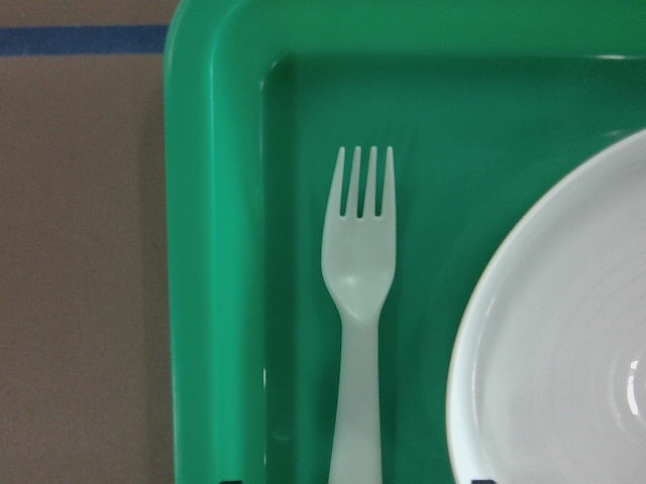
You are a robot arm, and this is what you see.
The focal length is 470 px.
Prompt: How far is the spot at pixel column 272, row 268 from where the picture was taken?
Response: Looks like 6.6 inches.

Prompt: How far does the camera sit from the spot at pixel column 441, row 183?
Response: 6.5 inches, roughly.

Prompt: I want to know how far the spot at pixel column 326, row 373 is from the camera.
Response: It's roughly 6.8 inches from the lens.

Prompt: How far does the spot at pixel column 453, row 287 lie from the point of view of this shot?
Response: Maybe 6.6 inches.

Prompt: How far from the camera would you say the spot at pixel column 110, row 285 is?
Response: It's about 6.8 inches away.

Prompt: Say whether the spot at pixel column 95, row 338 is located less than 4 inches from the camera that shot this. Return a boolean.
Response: False

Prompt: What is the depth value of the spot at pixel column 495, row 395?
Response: Looks like 6.5 inches.

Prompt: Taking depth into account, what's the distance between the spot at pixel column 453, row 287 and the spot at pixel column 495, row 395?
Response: It's about 1.6 inches.

